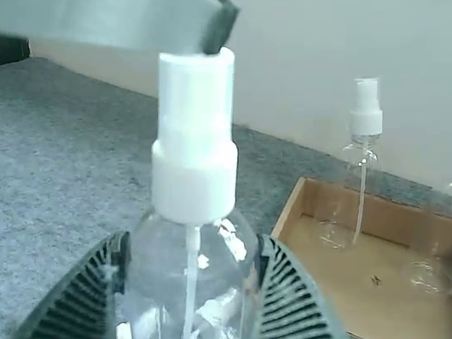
(1) Flicking between left and right images of a stereo camera here, which would appear to jump more: the white cap at (x=194, y=149) or the bottle at (x=338, y=209)?
(1) the bottle
(2) the white cap
Solution: 2
(2) Looking from the bottom of the picture upward, is the white cap at (x=194, y=149) seen later than the bottle at (x=338, y=209)?
(1) no
(2) yes
Solution: 2
(3) If the white cap at (x=194, y=149) were perfectly sharp in this shot, would any blur on the bottle at (x=338, y=209) come from it being behind the focus or in front of the focus?
(1) in front of the focus
(2) behind the focus
Solution: 2
(4) If the bottle at (x=338, y=209) were pushed to the left in the image, would it end up nearer the photo's centre?
(1) no
(2) yes
Solution: 2
(5) Viewing this image upside down (turned, not mirrored), which side of the bottle at (x=338, y=209) is the white cap at (x=194, y=149) on, left or right?
(1) left
(2) right
Solution: 2
(6) Using the usual image convention with the origin at the top-left corner, which has a greater row index: the bottle at (x=338, y=209) or the white cap at (x=194, y=149)?
(1) the bottle
(2) the white cap
Solution: 1
